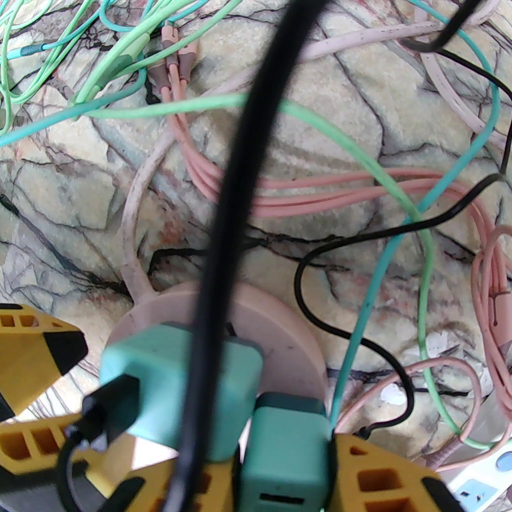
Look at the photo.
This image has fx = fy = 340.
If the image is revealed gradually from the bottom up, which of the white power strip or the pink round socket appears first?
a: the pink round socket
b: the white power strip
b

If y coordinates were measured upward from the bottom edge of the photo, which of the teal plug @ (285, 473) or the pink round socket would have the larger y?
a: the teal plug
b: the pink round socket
b

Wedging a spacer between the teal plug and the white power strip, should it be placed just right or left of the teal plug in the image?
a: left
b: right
b

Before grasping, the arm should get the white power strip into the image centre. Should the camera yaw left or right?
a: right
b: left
a

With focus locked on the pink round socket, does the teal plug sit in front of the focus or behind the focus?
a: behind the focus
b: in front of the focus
b

